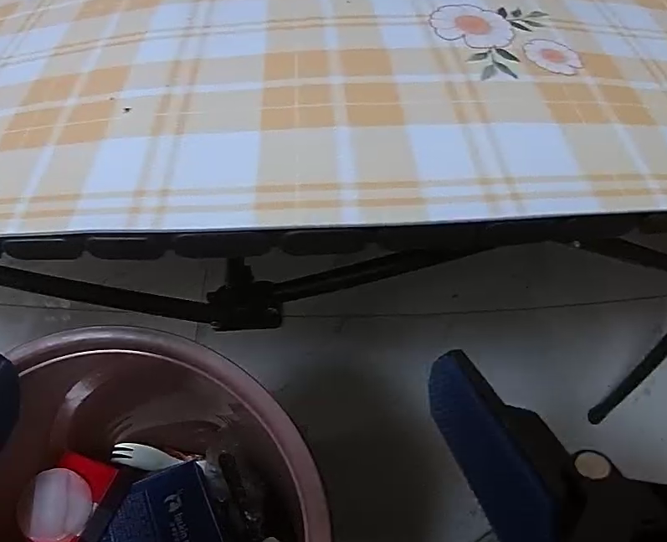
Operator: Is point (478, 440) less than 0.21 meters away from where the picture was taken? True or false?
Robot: True
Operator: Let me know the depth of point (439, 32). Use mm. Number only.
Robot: 201
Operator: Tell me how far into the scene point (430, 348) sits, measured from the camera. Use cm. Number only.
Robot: 65.7
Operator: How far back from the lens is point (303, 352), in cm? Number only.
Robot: 65.6
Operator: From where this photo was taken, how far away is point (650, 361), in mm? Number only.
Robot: 471
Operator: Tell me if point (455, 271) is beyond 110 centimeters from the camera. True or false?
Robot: False
